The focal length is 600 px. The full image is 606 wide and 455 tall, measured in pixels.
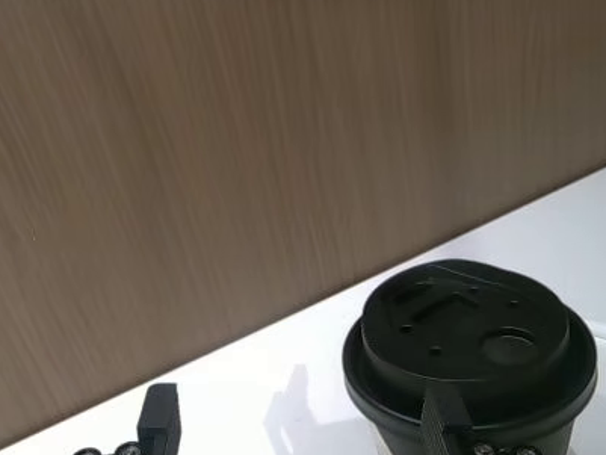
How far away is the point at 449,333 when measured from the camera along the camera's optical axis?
0.209 m

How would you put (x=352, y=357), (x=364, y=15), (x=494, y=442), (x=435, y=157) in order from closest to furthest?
(x=494, y=442) → (x=352, y=357) → (x=364, y=15) → (x=435, y=157)

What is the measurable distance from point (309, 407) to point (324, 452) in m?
0.038

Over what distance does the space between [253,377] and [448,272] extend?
0.189 metres

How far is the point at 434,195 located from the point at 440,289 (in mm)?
252

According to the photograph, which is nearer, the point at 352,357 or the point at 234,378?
the point at 352,357

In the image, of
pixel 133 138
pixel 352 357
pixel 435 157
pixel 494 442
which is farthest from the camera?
pixel 435 157

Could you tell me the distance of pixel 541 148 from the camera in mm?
515

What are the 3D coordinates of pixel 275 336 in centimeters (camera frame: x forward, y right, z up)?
(42.0, -1.9, -7.8)

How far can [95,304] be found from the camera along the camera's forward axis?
361mm

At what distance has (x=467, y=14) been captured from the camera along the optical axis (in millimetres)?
429

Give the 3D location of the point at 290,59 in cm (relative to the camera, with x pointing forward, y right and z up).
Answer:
(37.4, -0.8, 10.2)

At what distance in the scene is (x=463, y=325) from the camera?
0.211m

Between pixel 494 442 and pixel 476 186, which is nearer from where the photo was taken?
pixel 494 442

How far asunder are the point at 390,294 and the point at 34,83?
21.2 centimetres

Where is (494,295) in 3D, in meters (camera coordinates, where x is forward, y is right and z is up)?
(0.222, 0.071, -0.025)

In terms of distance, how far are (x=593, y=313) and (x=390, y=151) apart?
0.564 feet

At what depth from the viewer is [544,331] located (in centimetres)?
19.9

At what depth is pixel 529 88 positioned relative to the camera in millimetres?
484

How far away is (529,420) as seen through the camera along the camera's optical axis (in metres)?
0.180

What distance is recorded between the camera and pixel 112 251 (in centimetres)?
35.6

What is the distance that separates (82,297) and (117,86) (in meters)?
0.126

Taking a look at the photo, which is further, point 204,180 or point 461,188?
point 461,188
